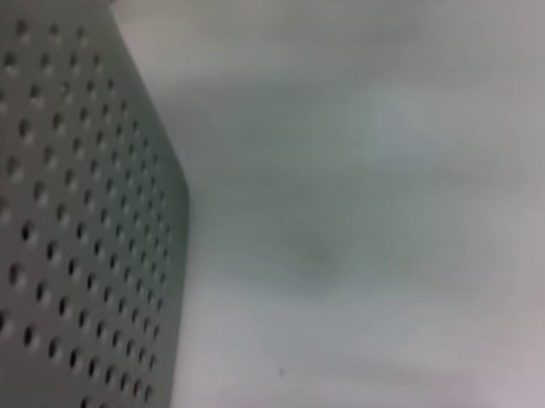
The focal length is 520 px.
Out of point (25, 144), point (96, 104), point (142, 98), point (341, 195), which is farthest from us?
point (341, 195)

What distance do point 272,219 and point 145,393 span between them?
0.096 m

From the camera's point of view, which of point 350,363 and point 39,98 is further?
point 350,363

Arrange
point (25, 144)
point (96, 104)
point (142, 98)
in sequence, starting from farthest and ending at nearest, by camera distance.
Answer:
point (142, 98), point (96, 104), point (25, 144)

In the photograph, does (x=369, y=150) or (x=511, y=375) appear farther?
(x=369, y=150)

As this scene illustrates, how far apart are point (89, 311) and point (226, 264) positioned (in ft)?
0.319

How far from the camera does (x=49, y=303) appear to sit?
12.0cm

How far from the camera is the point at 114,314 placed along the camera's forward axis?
0.501 ft

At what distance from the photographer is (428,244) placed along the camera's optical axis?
0.223 m

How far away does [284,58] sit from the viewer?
288 mm

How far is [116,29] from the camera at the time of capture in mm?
168

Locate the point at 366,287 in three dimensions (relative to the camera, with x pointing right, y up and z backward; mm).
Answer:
(42, -34, -217)

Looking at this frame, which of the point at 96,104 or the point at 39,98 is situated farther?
the point at 96,104

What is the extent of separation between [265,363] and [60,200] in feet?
0.375

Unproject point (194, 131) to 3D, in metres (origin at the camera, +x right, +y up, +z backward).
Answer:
(-0.038, 0.040, -0.271)

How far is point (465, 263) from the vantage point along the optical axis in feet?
0.710

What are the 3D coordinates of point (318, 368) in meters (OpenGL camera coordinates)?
(0.020, -0.063, -0.204)

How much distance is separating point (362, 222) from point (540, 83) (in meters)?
0.114

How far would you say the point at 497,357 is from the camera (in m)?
0.197

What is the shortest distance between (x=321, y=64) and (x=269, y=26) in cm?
4.4

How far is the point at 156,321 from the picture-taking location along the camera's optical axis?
18.6cm

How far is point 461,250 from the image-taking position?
219mm

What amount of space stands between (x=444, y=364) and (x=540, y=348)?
0.117 feet
